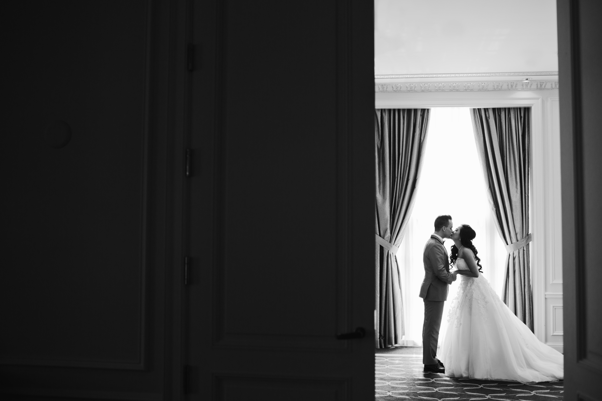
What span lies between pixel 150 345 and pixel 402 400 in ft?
8.62

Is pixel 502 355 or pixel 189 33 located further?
pixel 502 355

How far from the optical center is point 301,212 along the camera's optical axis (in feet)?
6.37

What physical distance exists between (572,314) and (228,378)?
4.49 ft

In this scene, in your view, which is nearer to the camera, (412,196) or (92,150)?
(92,150)

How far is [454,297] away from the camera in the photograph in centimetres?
500

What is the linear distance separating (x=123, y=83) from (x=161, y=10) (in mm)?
360

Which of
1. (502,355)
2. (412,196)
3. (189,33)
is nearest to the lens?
(189,33)

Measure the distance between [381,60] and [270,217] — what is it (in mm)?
3789

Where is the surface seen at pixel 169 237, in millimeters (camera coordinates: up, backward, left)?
(-154, -1986, 548)

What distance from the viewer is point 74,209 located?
206 centimetres

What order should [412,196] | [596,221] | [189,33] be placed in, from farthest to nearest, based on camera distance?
[412,196] > [189,33] > [596,221]

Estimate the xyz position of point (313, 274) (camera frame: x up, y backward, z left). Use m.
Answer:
(-0.30, -1.92, -0.05)

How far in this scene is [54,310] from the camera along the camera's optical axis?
6.68 feet

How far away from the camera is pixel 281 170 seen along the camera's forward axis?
1.96 m

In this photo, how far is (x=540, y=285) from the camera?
566 cm

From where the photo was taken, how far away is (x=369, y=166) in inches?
75.6

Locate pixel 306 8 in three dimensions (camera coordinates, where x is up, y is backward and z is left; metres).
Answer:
(0.81, -2.01, -0.02)

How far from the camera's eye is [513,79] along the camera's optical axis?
576 centimetres

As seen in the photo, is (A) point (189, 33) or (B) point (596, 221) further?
(A) point (189, 33)

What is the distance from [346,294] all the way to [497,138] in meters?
4.75

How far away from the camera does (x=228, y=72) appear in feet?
6.65

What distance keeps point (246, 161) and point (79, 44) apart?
36.6 inches
